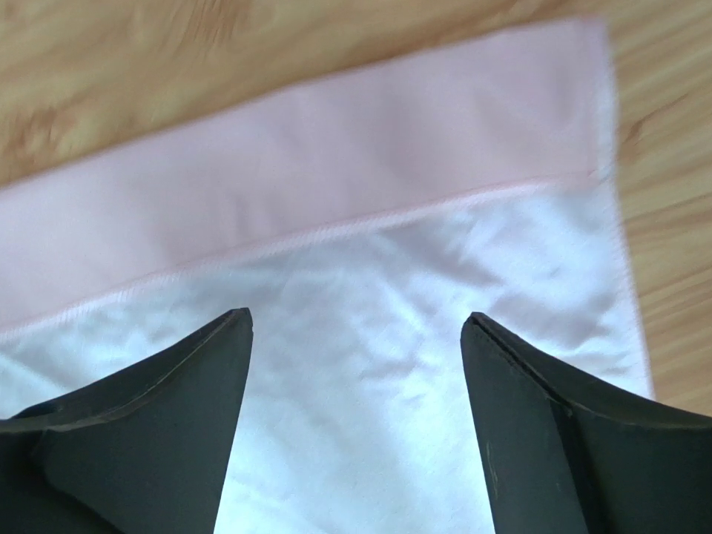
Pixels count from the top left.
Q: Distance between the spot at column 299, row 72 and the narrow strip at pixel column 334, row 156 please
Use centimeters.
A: About 4.1 cm.
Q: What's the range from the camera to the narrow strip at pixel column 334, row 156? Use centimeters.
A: About 22.7 cm.
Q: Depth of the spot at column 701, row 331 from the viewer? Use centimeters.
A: About 22.7 cm.
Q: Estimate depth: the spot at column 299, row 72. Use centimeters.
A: About 22.1 cm.
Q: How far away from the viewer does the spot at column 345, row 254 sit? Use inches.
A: About 9.3 in.
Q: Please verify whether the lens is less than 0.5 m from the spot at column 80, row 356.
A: Yes.
